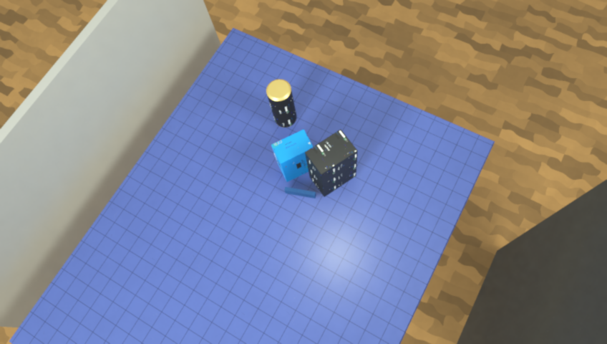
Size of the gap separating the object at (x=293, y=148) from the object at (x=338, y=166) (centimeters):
1.0
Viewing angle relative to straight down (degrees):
21
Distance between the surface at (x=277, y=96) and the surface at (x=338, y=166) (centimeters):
20.1
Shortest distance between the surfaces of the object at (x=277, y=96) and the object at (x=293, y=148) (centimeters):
7.3
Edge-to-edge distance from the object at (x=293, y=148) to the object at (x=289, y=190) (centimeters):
1.8
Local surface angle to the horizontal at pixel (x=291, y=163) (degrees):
90
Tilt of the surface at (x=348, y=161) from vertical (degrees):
1
